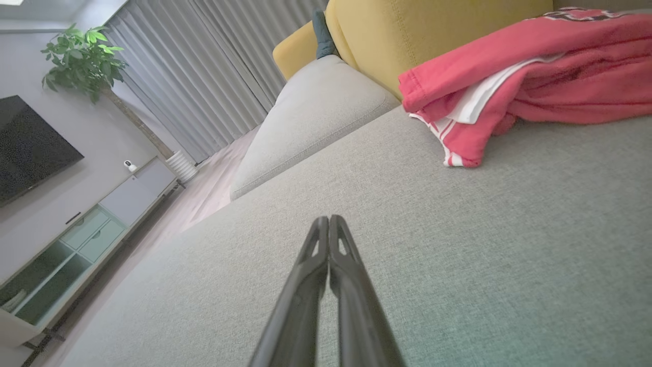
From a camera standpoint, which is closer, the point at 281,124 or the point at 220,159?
the point at 281,124

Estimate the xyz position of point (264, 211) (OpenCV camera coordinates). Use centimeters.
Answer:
(-9.3, 1.2, 37.4)

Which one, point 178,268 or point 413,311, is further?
point 178,268

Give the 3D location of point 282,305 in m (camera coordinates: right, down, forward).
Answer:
(-0.012, 0.027, 0.066)

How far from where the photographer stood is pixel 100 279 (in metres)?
2.145

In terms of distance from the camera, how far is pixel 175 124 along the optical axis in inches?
150.29

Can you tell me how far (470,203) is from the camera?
19.4cm

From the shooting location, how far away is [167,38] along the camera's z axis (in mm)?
3209

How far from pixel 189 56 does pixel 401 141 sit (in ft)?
13.463

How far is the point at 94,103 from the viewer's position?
279.1 cm

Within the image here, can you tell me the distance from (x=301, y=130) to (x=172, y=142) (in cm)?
391.1

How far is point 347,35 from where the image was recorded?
128.2 centimetres

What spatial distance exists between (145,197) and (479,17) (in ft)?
10.131

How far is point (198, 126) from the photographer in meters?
3.868

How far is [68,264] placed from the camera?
179.7 cm

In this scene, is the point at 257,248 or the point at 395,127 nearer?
the point at 257,248

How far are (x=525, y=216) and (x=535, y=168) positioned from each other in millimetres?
47
